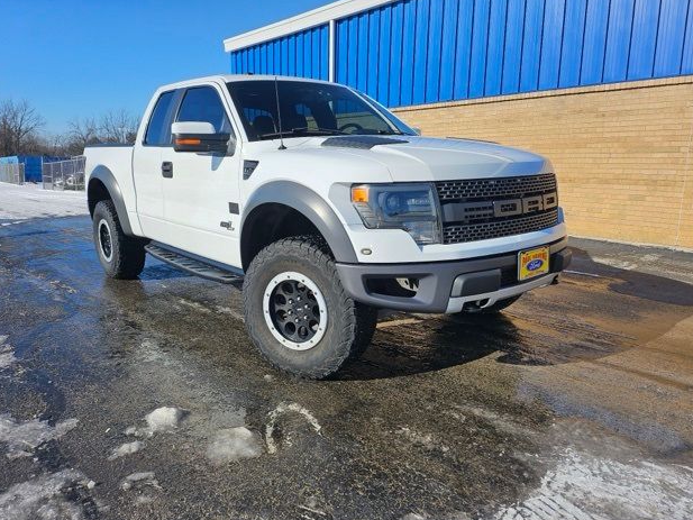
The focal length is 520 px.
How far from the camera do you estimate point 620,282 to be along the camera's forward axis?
6237 millimetres

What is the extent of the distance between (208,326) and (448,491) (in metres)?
2.76

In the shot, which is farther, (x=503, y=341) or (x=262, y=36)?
(x=262, y=36)

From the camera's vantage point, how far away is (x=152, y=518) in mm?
2022

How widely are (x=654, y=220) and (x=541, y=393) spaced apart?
6.83 metres

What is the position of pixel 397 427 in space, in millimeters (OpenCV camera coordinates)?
(267, 883, 2727)

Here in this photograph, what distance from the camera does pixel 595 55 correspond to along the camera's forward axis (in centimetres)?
892

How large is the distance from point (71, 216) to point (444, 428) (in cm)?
1244

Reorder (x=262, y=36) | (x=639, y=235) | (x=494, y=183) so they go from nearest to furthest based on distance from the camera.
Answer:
(x=494, y=183) → (x=639, y=235) → (x=262, y=36)

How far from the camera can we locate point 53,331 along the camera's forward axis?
4.17 metres

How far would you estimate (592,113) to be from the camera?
29.7 ft

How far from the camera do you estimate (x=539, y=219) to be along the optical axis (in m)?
3.39

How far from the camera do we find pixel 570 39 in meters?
9.15

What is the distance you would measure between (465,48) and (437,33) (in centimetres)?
84

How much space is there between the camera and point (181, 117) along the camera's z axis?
4661 mm

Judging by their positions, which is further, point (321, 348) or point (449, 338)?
point (449, 338)

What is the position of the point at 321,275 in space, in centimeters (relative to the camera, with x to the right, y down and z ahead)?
(-15, 9, 304)

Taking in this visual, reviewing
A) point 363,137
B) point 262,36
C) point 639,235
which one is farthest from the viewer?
point 262,36

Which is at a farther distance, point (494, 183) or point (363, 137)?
point (363, 137)

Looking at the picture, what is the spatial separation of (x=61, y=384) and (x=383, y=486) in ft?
7.08

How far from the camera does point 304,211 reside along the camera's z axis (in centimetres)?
304

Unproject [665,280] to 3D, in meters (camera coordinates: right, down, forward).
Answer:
(3.95, 0.25, 6.38)

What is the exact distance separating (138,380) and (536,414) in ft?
7.91
